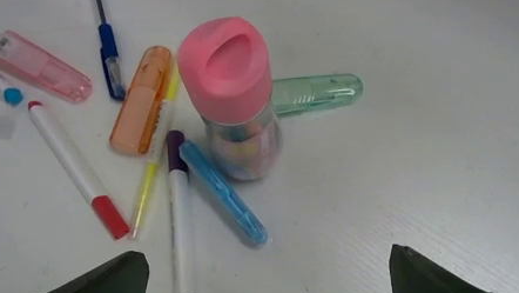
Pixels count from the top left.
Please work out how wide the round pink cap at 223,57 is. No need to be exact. 4 cm
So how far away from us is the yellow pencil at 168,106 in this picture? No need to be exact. 33 cm
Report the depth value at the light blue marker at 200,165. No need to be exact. 30 cm
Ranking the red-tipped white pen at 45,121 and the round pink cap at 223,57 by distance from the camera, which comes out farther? the red-tipped white pen
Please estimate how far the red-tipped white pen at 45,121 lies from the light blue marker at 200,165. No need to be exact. 12 cm
